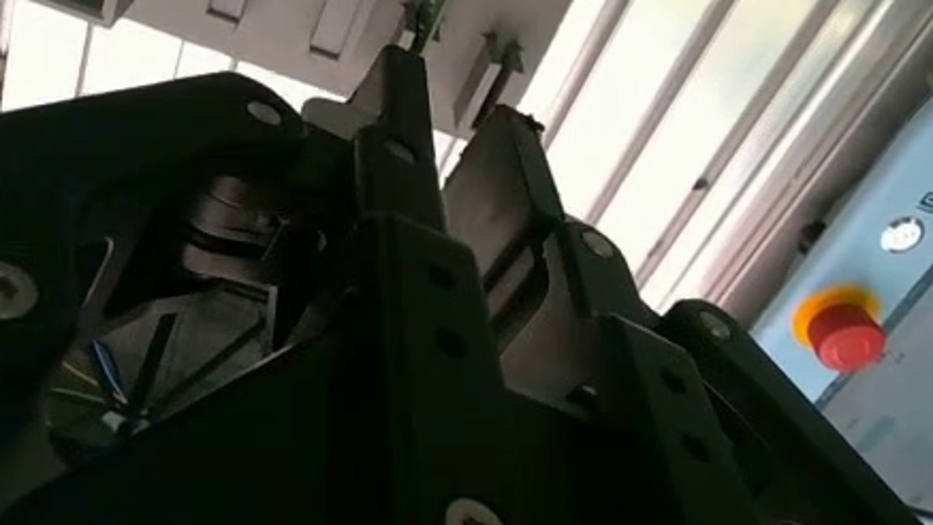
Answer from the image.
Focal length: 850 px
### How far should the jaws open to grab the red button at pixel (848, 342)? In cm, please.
3

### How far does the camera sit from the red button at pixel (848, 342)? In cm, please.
36

